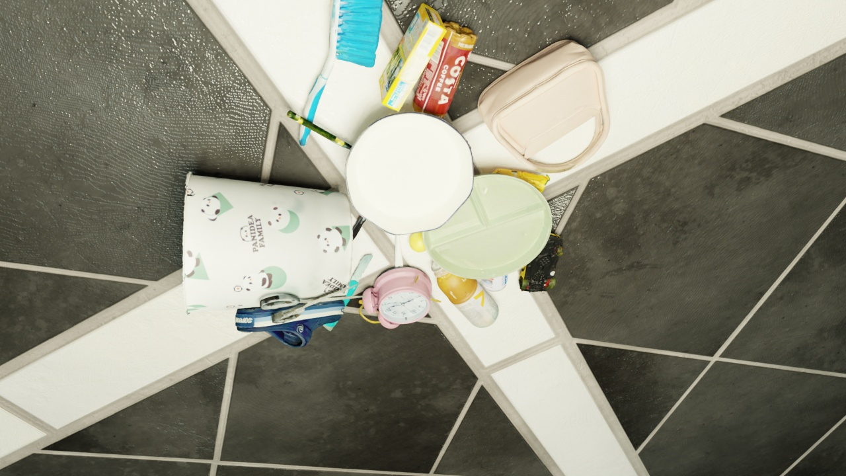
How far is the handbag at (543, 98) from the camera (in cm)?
100.8
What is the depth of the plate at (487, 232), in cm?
107.8
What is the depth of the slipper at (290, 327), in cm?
110.8
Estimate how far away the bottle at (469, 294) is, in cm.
121.2
